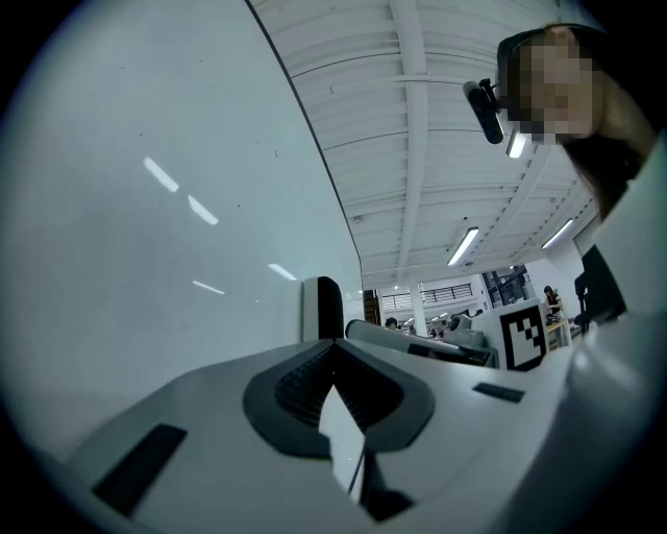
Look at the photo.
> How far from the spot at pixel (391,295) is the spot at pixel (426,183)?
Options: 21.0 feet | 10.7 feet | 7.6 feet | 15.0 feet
10.7 feet
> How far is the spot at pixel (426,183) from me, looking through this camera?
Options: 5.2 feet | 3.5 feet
5.2 feet
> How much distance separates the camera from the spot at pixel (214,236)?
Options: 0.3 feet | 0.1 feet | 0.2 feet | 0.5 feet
0.3 feet
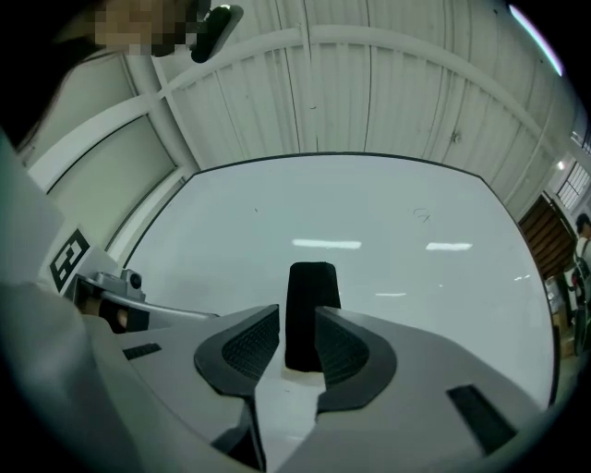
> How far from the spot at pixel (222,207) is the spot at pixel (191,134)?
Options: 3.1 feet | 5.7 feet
5.7 feet
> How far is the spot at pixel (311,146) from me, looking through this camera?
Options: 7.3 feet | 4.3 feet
4.3 feet
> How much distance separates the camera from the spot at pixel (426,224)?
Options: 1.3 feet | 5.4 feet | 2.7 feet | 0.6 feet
0.6 feet
